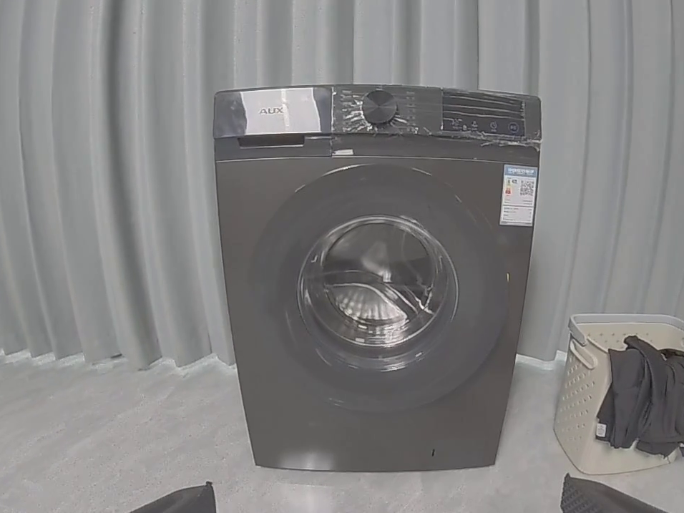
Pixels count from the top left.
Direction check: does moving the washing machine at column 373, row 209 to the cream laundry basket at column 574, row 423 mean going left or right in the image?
Right.
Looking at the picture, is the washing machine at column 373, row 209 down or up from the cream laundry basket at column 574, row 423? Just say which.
Up.
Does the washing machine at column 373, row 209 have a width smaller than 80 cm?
Yes.
